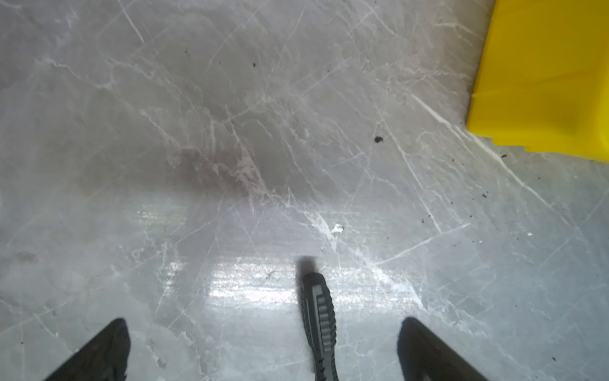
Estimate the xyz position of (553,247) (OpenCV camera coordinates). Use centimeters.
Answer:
(17.2, 3.7, 21.9)

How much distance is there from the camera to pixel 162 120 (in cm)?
15.1

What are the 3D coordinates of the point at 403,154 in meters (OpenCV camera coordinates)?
(0.062, -0.022, 0.185)

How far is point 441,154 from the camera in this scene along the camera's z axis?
0.190m

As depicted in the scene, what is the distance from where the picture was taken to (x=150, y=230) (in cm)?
15.9

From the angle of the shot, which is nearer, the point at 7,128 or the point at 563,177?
the point at 7,128

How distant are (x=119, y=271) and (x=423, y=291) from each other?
0.202m

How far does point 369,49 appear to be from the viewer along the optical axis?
169mm

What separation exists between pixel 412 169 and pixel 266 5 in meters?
0.131

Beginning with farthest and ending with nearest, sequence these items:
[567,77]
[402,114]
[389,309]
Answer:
[389,309], [402,114], [567,77]

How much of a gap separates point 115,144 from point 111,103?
2.2cm

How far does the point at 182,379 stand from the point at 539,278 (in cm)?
25.7

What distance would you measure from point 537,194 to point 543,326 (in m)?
0.094

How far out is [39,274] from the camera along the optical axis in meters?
0.149

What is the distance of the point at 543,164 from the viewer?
0.207m

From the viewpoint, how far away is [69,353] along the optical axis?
15.9cm

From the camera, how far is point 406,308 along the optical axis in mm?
203

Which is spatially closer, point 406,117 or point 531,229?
point 406,117

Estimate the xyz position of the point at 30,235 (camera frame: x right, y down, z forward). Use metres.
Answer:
(-0.164, 0.026, 0.144)

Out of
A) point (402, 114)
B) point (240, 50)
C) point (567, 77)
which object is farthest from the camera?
point (402, 114)

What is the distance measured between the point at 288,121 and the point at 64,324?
7.22 inches

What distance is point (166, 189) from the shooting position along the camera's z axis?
15.7cm

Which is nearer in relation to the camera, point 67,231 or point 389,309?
point 67,231
